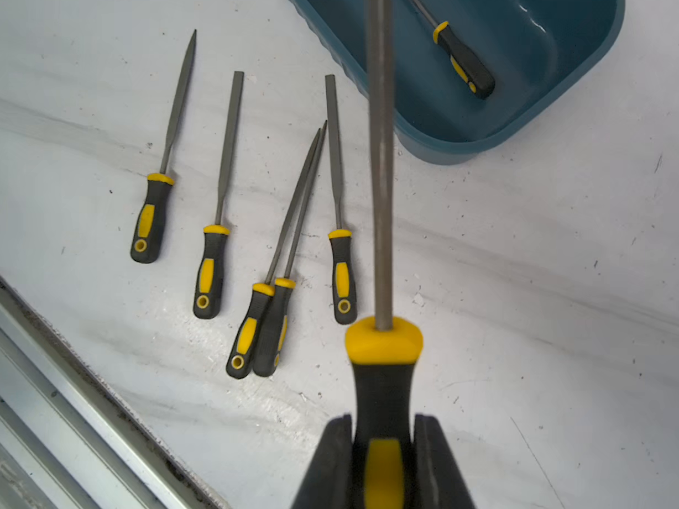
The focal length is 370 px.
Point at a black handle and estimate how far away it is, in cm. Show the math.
Position in the image: (149, 234)
Opposite edges: (142, 262), (161, 174)
Apparent size = √((161 - 142)² + (262 - 174)²) = 90 px
Physical size ≈ 6.1 cm
Depth = focal length × physical size / apparent size = 370 × 6.1 / 90 = 25.1 cm
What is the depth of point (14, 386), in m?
0.263
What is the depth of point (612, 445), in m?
0.249
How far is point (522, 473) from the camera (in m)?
0.248
